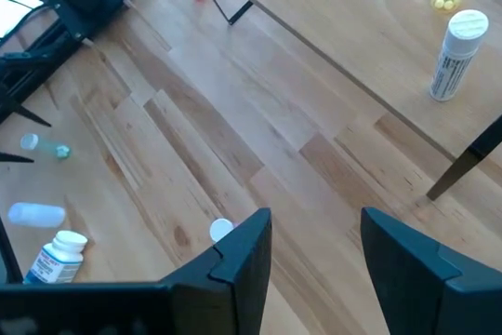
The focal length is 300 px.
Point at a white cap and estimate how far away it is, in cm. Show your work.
Pixel: (468, 22)
Edge pixels: (448, 24), (481, 40)
Span in the image = sqrt((481 - 448)**2 + (40 - 24)**2) = 37 px
Physical span ~ 1.9 cm
Distance from the camera = focal length * physical span / span in the image = 300 * 1.9 / 37 = 15.4 cm
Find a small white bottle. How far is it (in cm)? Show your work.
Pixel: (54, 270)
Edge pixels: (40, 251), (75, 272)
Span in the image = sqrt((75 - 40)**2 + (272 - 251)**2) = 41 px
Physical span ~ 5.4 cm
Distance from the camera = focal length * physical span / span in the image = 300 * 5.4 / 41 = 39.5 cm
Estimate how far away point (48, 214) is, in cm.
44.9
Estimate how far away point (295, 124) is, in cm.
41.2
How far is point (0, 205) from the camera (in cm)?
51.9
